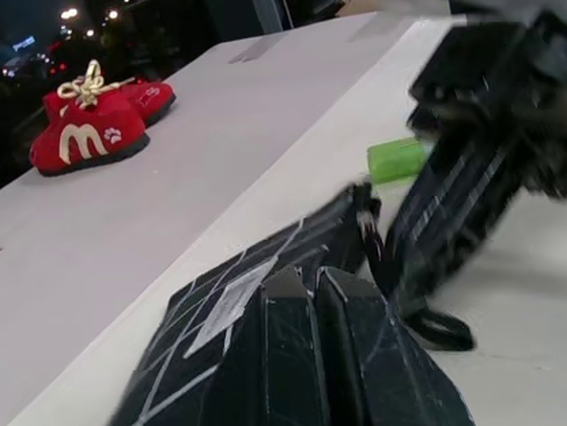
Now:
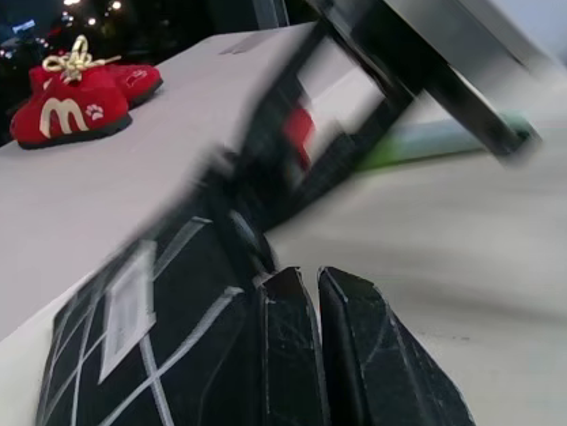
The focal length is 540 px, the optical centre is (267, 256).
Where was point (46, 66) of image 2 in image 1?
[61, 92]
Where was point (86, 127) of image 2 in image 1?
[105, 151]
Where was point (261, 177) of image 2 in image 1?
moved
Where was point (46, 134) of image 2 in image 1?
[66, 160]
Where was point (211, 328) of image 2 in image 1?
hidden
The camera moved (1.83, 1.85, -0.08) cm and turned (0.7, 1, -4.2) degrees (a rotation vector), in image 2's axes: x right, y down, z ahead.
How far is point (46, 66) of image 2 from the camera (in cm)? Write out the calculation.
In image 1: (61, 92)
Lens distortion: small
With the camera's turn undone = (61, 92) rotated by (-0.7, -1, 4.2) degrees = (63, 83)
Shift in x = 63 - 46 = 17 px
Pixels from centre = 63 - 267 = -204 px
Depth = (focal length * move right - pixels from centre * move ahead) / shift = (540 * 1.83 - (-204) * (-0.08)) / 17 = (988.2 - 16.32) / 17 = 971.88 / 17 = 57.2 cm
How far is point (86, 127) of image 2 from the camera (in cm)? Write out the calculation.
In image 1: (105, 151)
Lens distortion: small
With the camera's turn undone = (105, 151) rotated by (-0.7, -1, 4.2) degrees = (103, 145)
Shift in y = 145 - 127 = 18 px
Pixels from centre = 145 - 256 = -111 px
Depth = (focal length * move down - pixels from centre * move ahead) / shift = (540 * 1.85 - (-111) * (-0.08)) / 18 = (999 - 8.88) / 18 = 990.12 / 18 = 55.0 cm
